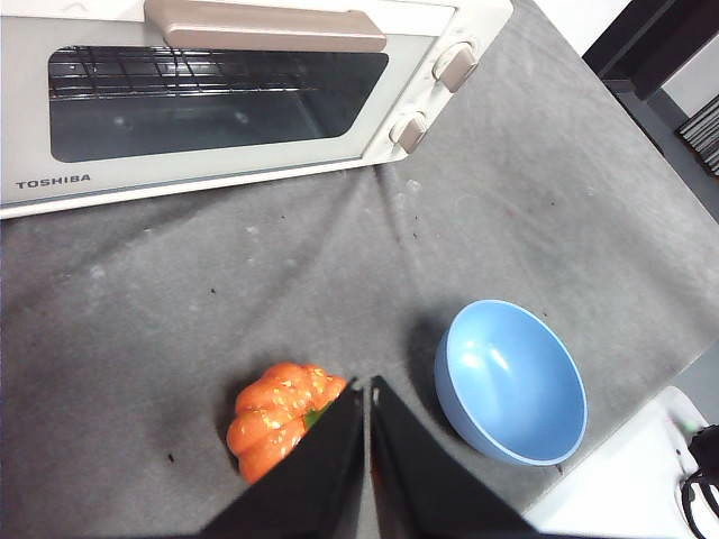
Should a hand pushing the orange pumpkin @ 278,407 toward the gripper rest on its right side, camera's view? no
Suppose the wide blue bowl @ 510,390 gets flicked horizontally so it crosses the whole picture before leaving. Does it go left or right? left
